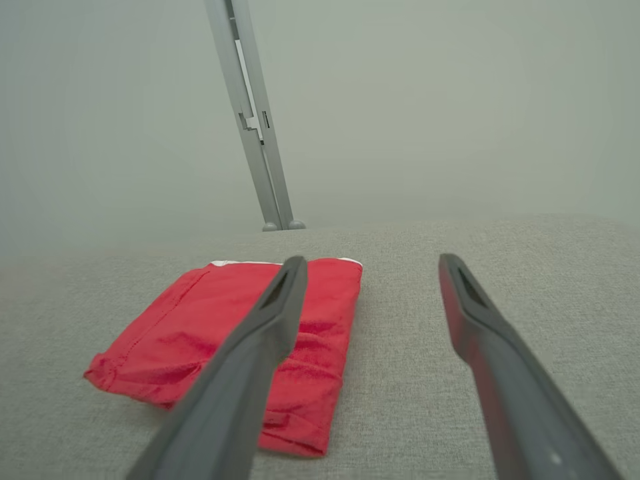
Can you measure the spot at pixel (623, 179) to the spot at pixel (583, 291)?
A: 35.2 centimetres
B: 64.4 centimetres
C: 19.3 centimetres
B
Estimate depth: the spot at pixel (5, 50).
A: 73.1 centimetres
B: 15.9 centimetres
C: 156.9 centimetres
D: 34.1 centimetres
A
How much is the distance from the spot at pixel (602, 388) to the spot at pixel (463, 177)?
A: 60.4 centimetres
B: 89.4 centimetres
A
Guess how far the spot at pixel (463, 177) is from the lens.
A: 72.8 centimetres
B: 145.4 centimetres
A
